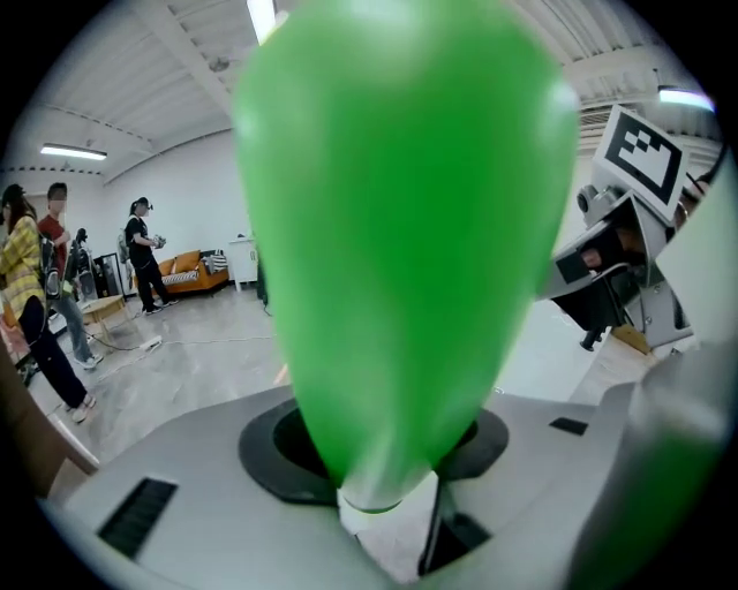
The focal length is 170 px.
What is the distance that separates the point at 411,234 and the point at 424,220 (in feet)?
0.044

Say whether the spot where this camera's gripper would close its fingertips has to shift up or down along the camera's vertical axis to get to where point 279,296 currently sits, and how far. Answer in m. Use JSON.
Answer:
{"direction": "up", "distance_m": 0.052}

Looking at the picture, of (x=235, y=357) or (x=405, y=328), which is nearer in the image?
(x=405, y=328)

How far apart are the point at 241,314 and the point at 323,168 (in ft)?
6.482

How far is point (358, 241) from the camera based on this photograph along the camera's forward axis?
0.339 feet

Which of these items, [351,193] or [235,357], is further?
[235,357]

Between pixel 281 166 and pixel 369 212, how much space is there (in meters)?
0.078

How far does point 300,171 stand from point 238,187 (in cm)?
327.9

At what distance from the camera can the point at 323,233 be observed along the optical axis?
0.340 feet

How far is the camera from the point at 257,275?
1.933 meters

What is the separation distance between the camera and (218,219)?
2.169 m

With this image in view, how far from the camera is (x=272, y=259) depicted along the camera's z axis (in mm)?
108

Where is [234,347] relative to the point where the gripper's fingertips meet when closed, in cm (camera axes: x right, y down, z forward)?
(-101.0, 34.4, 96.7)

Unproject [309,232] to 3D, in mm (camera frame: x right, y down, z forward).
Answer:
(-38, -39, 104)

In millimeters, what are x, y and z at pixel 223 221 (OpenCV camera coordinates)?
(-2363, -1170, 2207)

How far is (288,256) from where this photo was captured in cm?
10.6

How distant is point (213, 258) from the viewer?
2.028m

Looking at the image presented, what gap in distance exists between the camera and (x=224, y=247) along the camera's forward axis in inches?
91.81

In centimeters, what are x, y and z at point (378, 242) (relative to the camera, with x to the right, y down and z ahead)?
(0.6, -3.1, 10.3)

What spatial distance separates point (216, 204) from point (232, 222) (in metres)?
0.436

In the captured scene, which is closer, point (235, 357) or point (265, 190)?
point (265, 190)

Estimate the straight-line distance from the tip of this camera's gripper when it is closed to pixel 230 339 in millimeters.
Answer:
1576

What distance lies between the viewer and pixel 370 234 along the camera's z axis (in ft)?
0.338

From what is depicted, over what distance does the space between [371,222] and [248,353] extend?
1338mm
